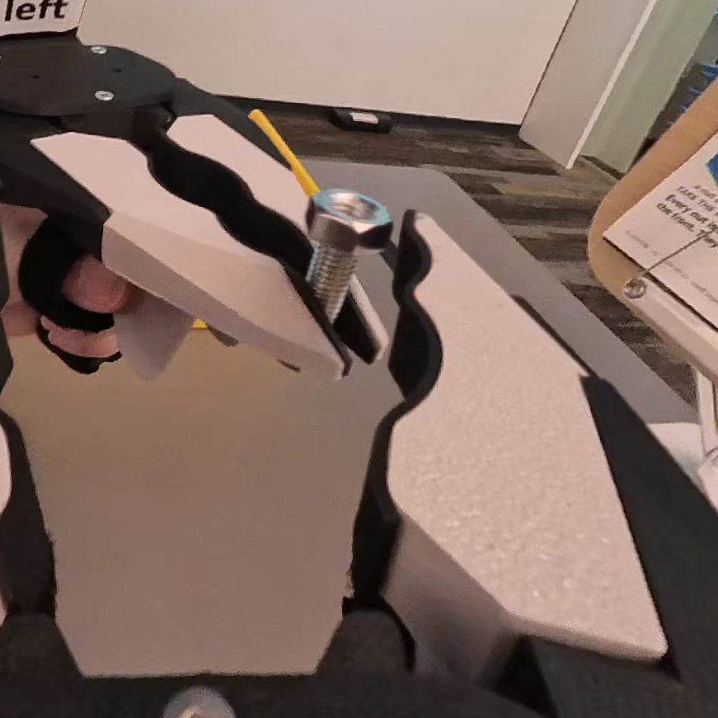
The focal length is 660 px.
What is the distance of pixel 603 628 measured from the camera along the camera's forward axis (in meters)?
0.07

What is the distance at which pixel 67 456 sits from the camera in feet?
1.21

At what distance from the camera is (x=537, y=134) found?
3.58m

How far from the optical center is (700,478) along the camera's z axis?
0.53m

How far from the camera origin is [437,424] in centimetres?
8.6

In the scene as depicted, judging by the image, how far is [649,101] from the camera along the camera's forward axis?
3.45m

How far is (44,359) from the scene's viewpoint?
41.7 centimetres

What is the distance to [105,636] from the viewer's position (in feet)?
1.01

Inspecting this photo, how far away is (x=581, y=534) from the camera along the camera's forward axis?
7.8cm
